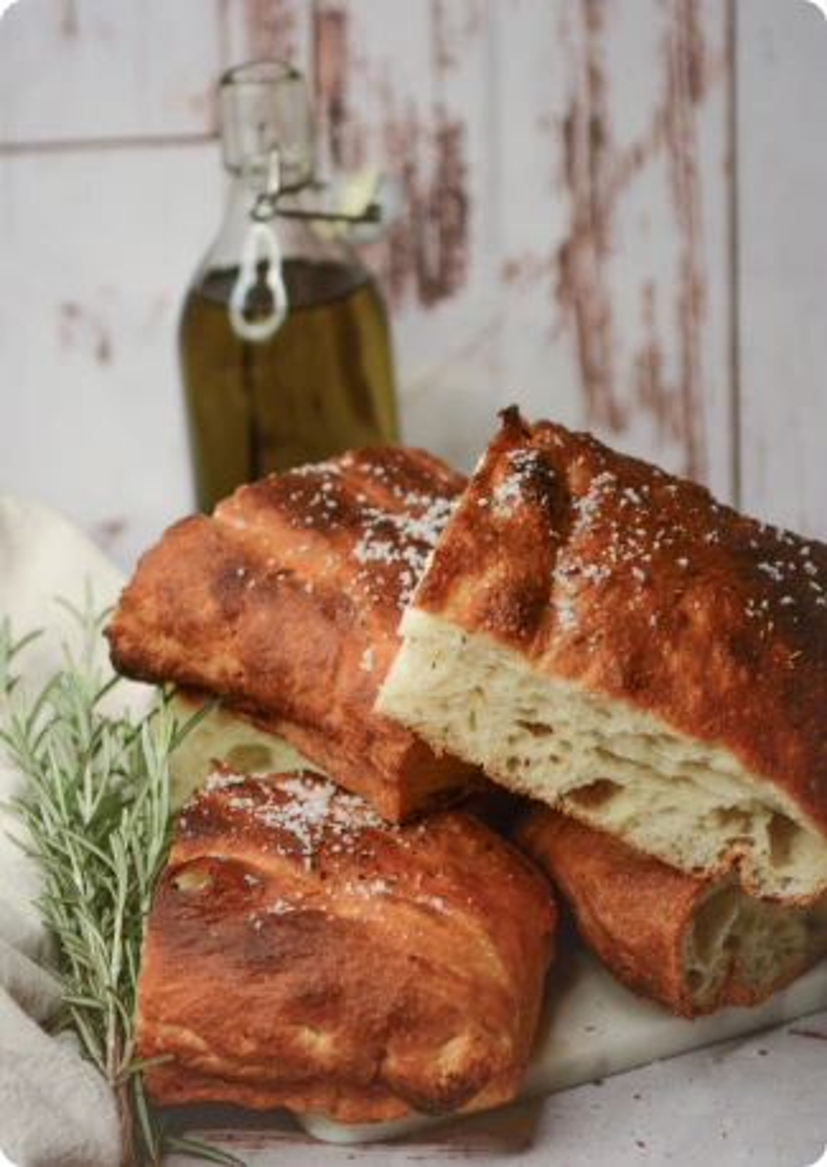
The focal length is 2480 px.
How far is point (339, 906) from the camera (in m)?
0.633
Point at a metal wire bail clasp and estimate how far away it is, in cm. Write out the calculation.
Location: (268, 260)
Opposite edges: (255, 341), (271, 148)
Apparent size = √((271 − 255)² + (341 − 148)²) = 194 px
Actual size ≈ 6.7 cm
Depth = focal length × actual size / apparent size = 2480 × 6.7 / 194 = 85.6 cm
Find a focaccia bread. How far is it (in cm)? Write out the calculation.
Location: (337, 957)
Opposite edges: (148, 936), (540, 977)
Apparent size = √((540 − 148)² + (977 − 936)²) = 394 px
Actual size ≈ 10.0 cm
Depth = focal length × actual size / apparent size = 2480 × 10.0 / 394 = 62.9 cm
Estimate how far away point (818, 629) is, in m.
0.657
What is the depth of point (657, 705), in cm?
63.2
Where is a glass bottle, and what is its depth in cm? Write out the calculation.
Location: (281, 306)
Opposite edges: (271, 62), (281, 469)
Apparent size = √((281 − 271)² + (469 − 62)²) = 407 px
Actual size ≈ 14.1 cm
Depth = focal length × actual size / apparent size = 2480 × 14.1 / 407 = 85.9 cm
